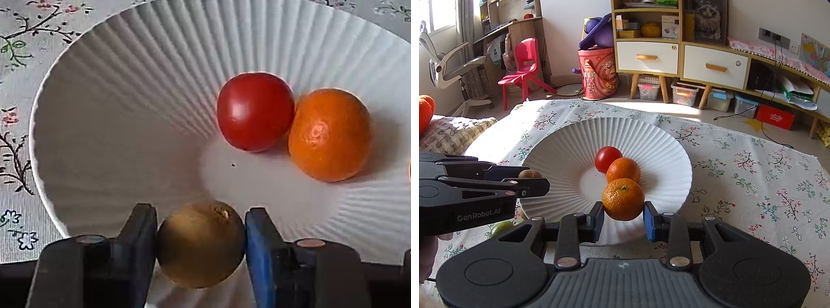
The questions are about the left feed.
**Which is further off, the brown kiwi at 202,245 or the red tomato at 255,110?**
Farther: the red tomato

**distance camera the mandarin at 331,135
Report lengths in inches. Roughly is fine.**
9 inches, roughly.

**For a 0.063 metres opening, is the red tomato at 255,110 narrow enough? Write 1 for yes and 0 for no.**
1

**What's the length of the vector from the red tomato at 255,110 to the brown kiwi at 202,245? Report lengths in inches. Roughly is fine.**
roughly 4 inches

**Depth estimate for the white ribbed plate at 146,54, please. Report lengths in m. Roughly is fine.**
Depth: 0.26 metres.

